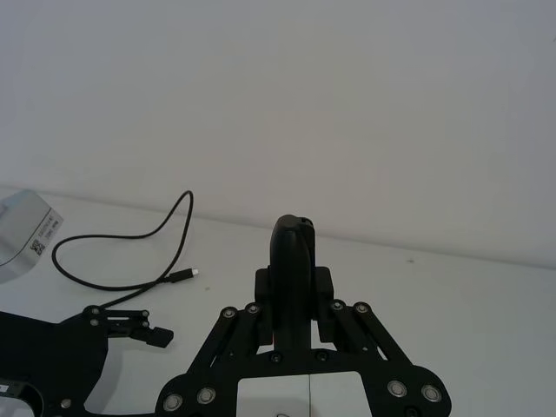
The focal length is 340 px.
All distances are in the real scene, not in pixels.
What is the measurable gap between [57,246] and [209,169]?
0.24 metres

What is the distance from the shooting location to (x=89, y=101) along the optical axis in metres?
0.54

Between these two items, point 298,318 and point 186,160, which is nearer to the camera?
point 298,318

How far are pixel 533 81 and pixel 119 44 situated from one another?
551 millimetres

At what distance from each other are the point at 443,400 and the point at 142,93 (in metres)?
0.54

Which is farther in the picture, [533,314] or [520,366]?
[533,314]

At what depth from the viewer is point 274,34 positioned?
0.44m

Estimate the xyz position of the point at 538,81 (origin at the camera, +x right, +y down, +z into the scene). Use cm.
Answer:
(31.2, -15.4, 40.9)

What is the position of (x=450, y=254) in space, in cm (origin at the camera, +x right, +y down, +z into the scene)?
(26.9, 7.2, 53.5)

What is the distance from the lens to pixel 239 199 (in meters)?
0.57

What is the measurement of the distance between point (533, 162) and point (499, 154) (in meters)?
0.04

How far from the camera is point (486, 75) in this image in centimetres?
41.6

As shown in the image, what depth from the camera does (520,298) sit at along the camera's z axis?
16.08 inches

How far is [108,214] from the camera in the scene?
57.1 centimetres

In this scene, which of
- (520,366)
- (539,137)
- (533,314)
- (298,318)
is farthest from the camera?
(539,137)

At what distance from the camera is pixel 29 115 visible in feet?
1.89

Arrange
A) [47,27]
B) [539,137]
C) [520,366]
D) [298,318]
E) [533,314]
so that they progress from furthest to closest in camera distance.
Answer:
[47,27], [539,137], [533,314], [520,366], [298,318]

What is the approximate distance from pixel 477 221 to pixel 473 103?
17.5 centimetres

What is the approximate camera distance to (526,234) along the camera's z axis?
493mm

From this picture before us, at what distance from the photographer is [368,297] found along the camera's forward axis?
40.4cm

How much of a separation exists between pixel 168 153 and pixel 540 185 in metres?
0.55

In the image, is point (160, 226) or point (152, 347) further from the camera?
point (160, 226)

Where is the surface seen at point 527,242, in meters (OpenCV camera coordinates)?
(0.366, 0.050, 0.498)
